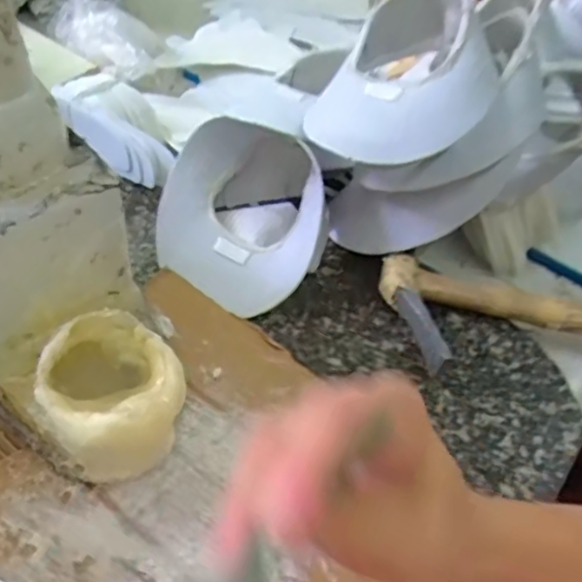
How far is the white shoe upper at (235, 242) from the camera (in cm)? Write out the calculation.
Opposite edges: (241, 120), (241, 318)
Real span ≈ 14.0 cm
Span in pixels = 318 - 120 = 198 px
Focal length ≈ 620 px
Distance = focal length × real span / span in pixels = 620 × 14.0 / 198 = 43.8 cm
